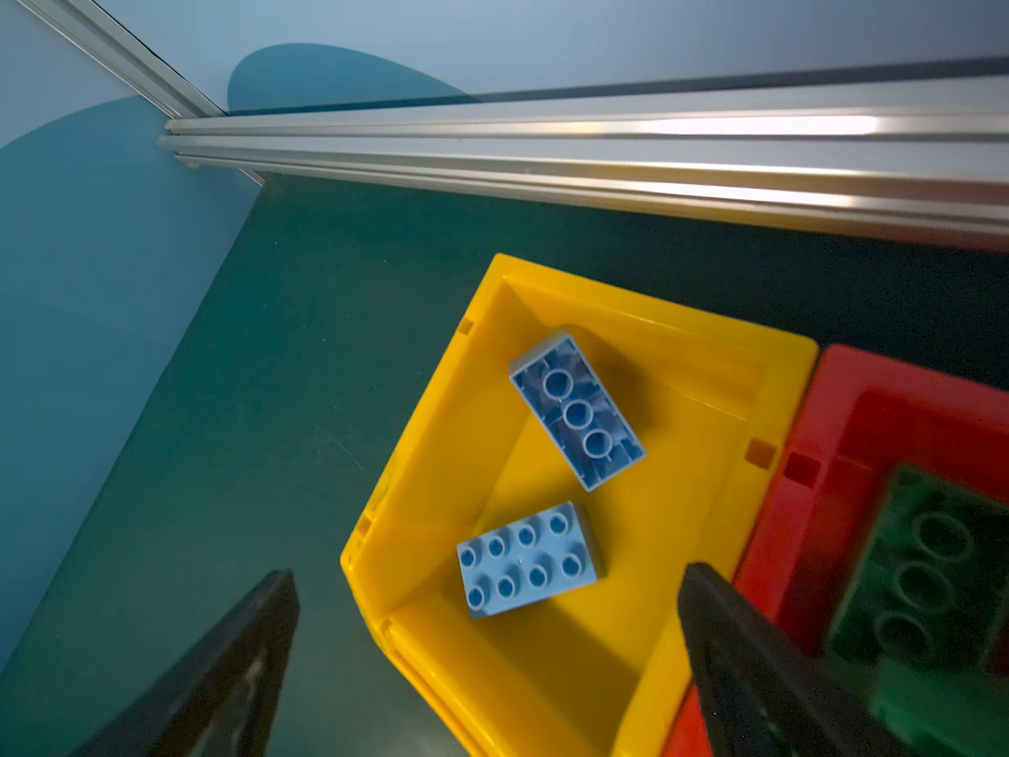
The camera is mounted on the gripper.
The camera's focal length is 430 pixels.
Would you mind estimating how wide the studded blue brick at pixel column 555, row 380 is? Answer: 0.030 m
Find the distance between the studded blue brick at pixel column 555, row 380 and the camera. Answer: 0.186 m
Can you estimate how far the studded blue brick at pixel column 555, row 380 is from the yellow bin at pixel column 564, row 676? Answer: 0.119 m
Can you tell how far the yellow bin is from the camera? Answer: 0.183 m
